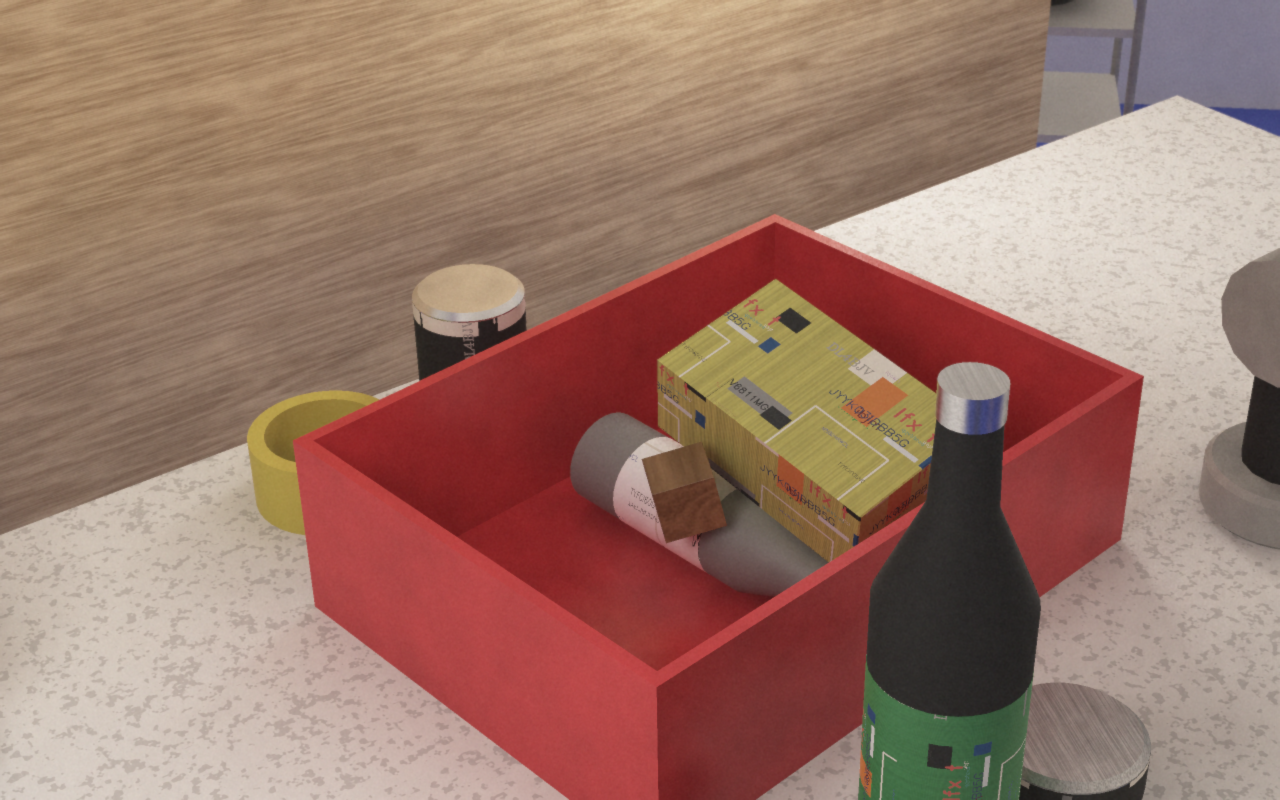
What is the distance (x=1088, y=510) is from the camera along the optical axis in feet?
3.87

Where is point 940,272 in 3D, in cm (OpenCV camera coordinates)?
(23.3, -9.9, 152.4)

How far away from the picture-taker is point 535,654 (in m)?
1.01

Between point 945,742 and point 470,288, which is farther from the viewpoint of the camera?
point 470,288

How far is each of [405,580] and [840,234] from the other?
0.62m

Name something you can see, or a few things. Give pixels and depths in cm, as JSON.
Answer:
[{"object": "box", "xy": [802, 418], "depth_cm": 112.3}, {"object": "cube", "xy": [684, 492], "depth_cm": 112.3}]

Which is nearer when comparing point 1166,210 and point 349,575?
point 349,575

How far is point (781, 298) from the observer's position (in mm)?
1188

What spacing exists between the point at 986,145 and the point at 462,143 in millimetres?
621

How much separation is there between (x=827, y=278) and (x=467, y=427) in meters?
0.28

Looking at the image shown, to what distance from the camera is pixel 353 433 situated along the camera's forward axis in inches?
44.83

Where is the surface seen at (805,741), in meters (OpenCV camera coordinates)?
(0.089, 0.183, 1.050)

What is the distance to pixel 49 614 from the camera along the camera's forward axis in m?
1.18

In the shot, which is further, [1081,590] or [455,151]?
[455,151]

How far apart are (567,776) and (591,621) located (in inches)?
5.78

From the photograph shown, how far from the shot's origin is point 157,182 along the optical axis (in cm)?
140.8

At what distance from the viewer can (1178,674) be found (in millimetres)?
1117

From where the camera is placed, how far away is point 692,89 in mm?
1678
